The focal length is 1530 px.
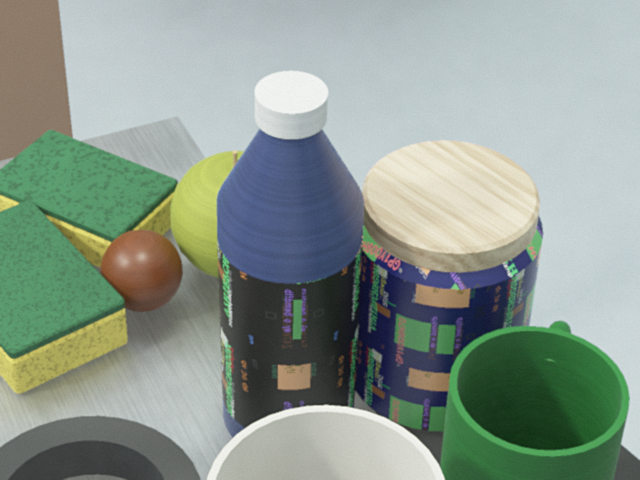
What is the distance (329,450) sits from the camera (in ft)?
2.022

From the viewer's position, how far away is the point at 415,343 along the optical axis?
704 mm

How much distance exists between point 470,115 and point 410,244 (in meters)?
1.612

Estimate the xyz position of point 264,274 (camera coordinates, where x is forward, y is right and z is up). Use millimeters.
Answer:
(655, -24, -15)

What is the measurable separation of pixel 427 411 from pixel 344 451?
0.401 feet

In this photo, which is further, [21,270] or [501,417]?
[21,270]

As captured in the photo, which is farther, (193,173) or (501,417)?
(193,173)

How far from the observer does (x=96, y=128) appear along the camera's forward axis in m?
2.221

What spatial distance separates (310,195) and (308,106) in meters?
0.040

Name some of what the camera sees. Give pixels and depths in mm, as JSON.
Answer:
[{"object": "jar", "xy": [440, 270], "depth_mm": 677}, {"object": "sponge", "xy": [87, 192], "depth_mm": 835}]

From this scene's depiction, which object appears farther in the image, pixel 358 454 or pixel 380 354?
pixel 380 354

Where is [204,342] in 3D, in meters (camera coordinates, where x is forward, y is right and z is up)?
(0.790, -0.060, -0.053)

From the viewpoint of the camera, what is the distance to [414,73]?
234.4 centimetres

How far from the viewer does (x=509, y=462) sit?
1.997 feet

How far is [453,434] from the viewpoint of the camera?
2.068ft

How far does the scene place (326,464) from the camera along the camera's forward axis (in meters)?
0.620

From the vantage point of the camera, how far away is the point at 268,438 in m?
0.604

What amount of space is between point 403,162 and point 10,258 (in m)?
0.217
